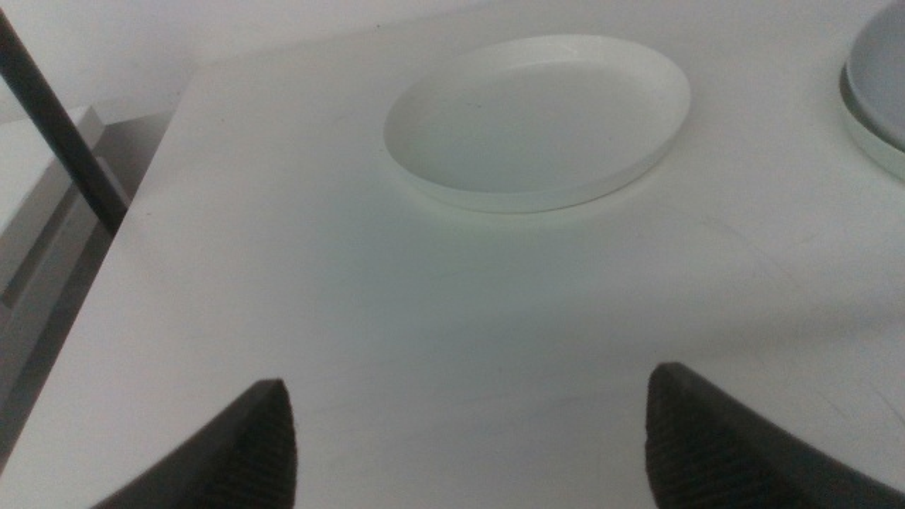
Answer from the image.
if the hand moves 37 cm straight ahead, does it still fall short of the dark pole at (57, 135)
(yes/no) No.
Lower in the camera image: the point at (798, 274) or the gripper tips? The gripper tips.
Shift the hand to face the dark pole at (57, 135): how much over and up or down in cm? Left by 23.8 cm, up by 0.2 cm.
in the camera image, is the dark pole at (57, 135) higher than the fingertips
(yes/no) Yes.
